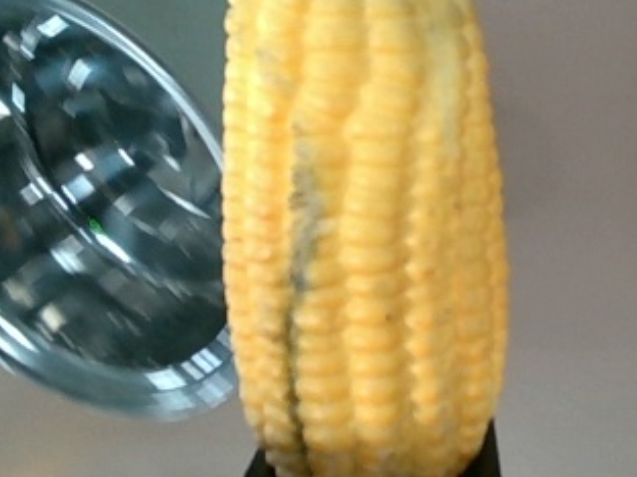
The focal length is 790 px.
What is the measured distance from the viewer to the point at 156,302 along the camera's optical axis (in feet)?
1.528

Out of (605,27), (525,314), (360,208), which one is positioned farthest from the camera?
(525,314)

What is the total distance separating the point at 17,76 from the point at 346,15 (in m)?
0.375

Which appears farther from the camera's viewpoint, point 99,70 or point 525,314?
point 525,314

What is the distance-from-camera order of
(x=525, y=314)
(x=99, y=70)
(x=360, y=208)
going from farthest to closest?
(x=525, y=314)
(x=99, y=70)
(x=360, y=208)

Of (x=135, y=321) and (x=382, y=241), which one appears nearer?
(x=382, y=241)

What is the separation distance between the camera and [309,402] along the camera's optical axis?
0.121m

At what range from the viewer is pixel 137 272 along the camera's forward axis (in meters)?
0.475

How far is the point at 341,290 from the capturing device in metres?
0.114

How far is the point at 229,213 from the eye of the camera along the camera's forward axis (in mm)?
121

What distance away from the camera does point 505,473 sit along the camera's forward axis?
539mm

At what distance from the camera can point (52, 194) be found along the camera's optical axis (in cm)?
47.8

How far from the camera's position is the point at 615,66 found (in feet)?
1.207

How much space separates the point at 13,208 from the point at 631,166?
1.125ft

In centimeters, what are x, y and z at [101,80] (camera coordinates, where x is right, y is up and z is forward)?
(-11.4, 8.5, 43.8)

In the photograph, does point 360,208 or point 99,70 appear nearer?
point 360,208

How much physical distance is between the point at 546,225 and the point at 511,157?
0.044 meters

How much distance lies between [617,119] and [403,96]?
12.21 inches

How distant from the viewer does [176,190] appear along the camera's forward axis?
46.1 centimetres

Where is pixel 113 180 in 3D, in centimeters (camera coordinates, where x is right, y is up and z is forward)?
(-11.5, 3.4, 47.3)

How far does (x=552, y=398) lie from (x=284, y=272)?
41.3cm

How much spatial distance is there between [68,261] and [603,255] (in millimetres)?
304

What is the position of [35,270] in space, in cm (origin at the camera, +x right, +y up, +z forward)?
(-15.8, -1.6, 47.9)
